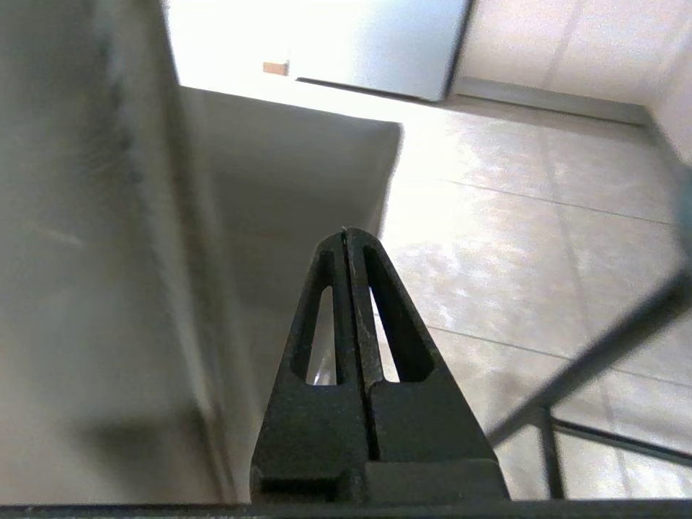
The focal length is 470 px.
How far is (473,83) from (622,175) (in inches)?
26.17

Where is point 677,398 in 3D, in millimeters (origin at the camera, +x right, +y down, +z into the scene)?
(674, 284, 1000)

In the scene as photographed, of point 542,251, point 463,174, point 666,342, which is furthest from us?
point 463,174

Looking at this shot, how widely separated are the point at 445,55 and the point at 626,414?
4.464 ft

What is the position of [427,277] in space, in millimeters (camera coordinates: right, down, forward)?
(199, 44, 1170)

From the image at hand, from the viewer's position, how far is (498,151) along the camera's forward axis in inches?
65.88

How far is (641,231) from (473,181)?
497mm

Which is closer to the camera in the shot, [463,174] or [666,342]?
[666,342]

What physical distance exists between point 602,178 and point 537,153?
22.2cm

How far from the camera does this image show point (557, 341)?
107.2cm

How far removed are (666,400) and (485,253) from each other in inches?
19.55

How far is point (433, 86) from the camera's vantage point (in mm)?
1851

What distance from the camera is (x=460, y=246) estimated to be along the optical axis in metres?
1.274

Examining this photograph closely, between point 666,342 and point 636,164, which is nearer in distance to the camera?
point 666,342

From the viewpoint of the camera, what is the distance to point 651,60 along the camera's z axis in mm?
1764

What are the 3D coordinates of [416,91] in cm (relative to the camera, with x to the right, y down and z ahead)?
(27.4, -66.9, 187.4)

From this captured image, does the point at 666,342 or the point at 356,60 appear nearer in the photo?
the point at 666,342

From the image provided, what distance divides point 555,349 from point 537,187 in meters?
0.655

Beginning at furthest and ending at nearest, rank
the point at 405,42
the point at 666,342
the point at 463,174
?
1. the point at 405,42
2. the point at 463,174
3. the point at 666,342

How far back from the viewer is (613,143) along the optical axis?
1799mm

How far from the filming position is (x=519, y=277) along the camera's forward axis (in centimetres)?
121.0

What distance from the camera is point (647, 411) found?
0.966 m

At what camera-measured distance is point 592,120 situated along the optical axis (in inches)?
75.14
